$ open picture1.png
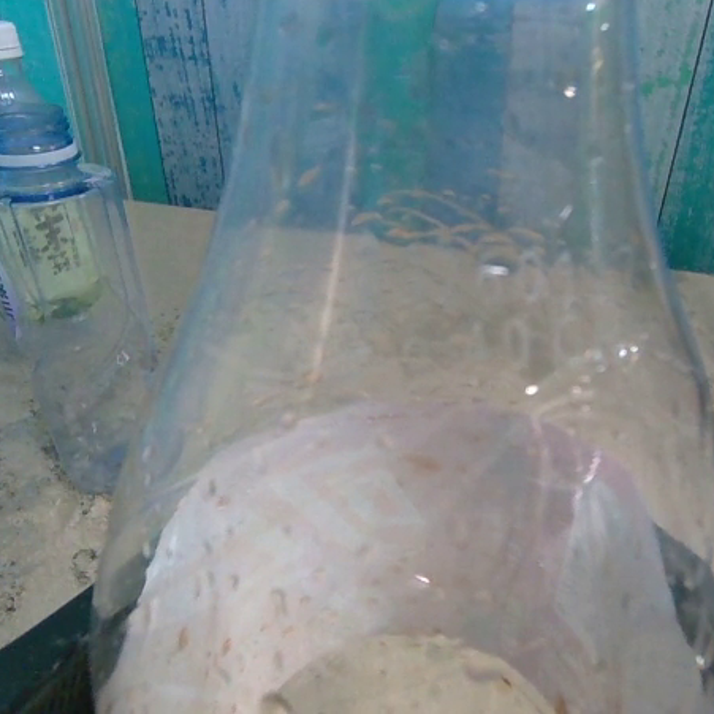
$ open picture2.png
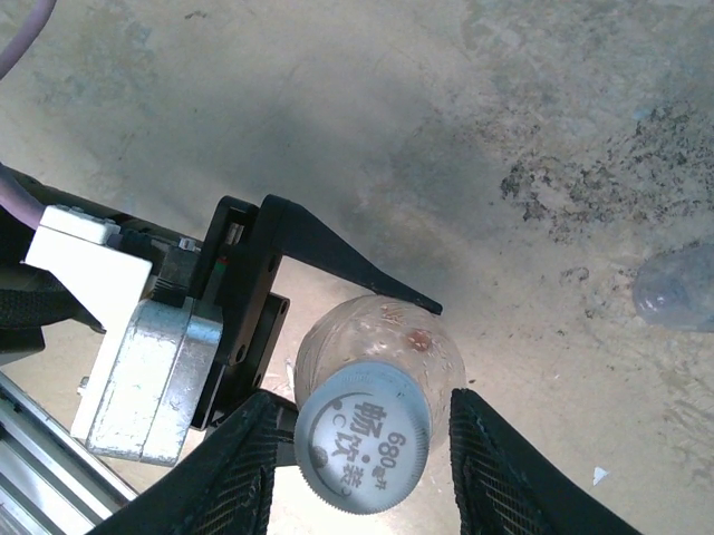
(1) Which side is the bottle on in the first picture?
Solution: left
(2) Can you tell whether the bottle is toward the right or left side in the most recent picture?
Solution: right
